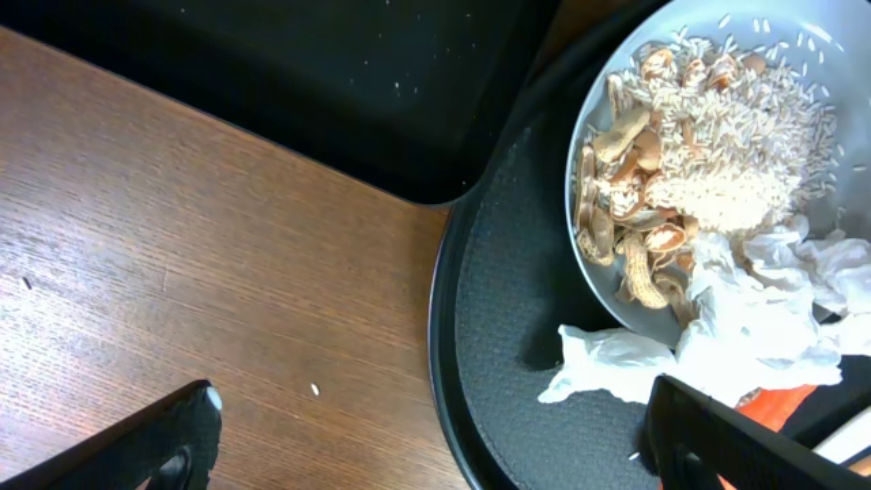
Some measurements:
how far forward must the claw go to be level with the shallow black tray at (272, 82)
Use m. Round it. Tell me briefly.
Looks like 0.15 m.
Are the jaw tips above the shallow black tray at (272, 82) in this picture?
No.
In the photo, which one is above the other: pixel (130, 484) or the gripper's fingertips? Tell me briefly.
The gripper's fingertips appear above pixel (130, 484) in the photo.
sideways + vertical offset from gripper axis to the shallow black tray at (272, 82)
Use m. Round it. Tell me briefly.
The gripper should go 0.08 m left and 0.05 m up.
